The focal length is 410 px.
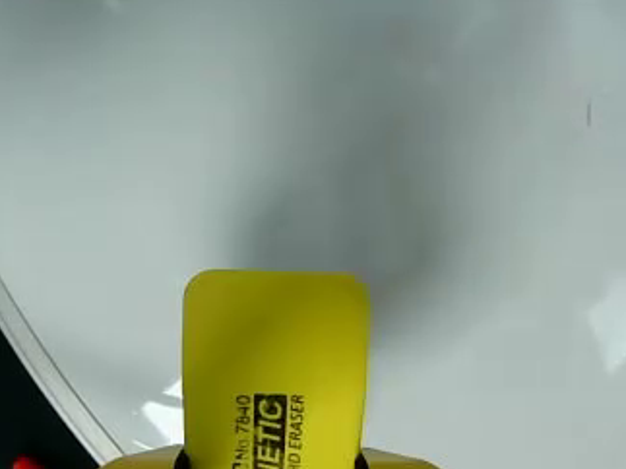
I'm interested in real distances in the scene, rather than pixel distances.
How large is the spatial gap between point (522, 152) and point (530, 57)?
64mm

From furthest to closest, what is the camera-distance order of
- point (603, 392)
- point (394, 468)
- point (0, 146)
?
point (603, 392) → point (0, 146) → point (394, 468)

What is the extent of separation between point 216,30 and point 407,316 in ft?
0.56

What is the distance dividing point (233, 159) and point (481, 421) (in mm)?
183

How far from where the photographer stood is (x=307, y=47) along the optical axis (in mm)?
191

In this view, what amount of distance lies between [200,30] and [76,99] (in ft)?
0.24

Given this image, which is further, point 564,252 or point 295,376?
point 564,252

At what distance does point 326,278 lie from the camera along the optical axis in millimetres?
102

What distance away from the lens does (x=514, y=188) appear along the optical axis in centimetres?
19.7

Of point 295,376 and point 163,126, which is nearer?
point 295,376

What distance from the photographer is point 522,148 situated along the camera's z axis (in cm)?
19.9

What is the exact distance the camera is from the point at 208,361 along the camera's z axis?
0.298ft

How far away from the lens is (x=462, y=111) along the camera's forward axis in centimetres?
19.7

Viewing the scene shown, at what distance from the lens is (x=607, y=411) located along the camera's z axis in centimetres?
19.7

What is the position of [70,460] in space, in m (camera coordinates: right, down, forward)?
(-0.131, 0.122, 0.170)

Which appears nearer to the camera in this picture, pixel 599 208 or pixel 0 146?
pixel 0 146

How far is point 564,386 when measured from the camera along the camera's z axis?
19.4 cm

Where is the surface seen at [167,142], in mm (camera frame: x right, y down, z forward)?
(-68, -45, 182)

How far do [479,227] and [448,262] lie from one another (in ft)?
0.08

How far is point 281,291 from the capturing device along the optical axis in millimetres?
99

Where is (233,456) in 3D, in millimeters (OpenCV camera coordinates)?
(-18, 53, 86)

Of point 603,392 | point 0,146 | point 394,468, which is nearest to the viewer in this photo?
point 394,468

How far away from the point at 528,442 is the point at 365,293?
0.575 ft
